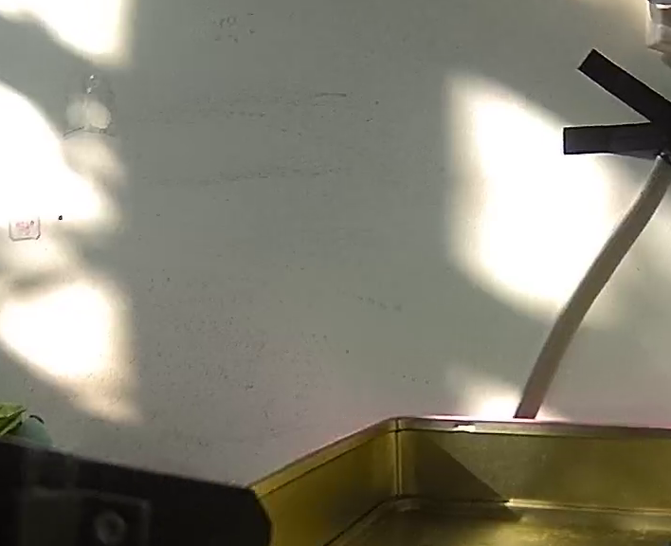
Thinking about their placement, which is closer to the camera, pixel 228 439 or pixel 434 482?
pixel 434 482

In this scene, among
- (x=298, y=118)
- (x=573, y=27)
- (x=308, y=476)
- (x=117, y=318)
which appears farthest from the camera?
(x=117, y=318)

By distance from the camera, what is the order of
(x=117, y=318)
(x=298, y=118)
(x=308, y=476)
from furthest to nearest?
(x=117, y=318), (x=298, y=118), (x=308, y=476)

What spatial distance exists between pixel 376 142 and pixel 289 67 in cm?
8.3

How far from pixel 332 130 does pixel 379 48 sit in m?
0.06

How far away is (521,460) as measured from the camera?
1.384 feet

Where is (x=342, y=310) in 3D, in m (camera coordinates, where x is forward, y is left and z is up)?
(0.473, -0.005, -0.025)

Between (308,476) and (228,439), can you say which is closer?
(308,476)

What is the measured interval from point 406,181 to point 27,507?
40.0 cm

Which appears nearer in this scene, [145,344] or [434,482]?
[434,482]

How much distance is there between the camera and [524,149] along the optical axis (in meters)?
0.44

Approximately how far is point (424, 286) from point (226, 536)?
1.207 feet

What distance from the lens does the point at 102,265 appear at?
51.7 cm

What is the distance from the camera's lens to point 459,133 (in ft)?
1.47

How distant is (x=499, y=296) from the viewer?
44.7cm

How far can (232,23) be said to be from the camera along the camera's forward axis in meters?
0.48

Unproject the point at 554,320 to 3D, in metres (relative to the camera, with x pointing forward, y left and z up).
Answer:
(0.439, -0.141, -0.029)

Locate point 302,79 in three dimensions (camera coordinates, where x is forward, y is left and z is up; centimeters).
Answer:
(47.2, 2.5, 13.3)

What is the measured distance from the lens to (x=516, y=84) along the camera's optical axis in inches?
17.25

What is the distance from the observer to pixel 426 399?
462mm

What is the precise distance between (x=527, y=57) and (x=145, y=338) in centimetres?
33.1

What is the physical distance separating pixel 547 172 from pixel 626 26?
11.6cm

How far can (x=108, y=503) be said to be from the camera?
0.09 m
